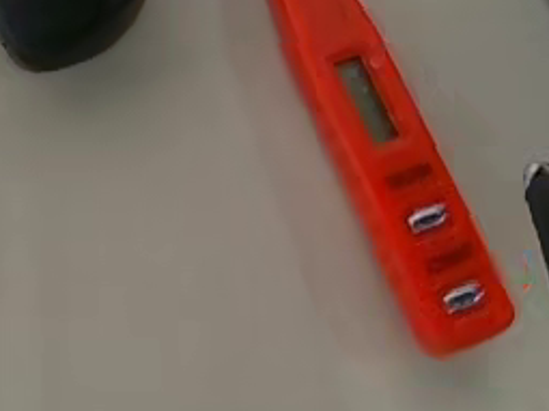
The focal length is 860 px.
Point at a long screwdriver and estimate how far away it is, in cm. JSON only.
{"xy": [429, 248], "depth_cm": 14.7}
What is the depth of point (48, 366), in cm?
14.5
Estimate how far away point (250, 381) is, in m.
0.148
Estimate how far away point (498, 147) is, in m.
0.160
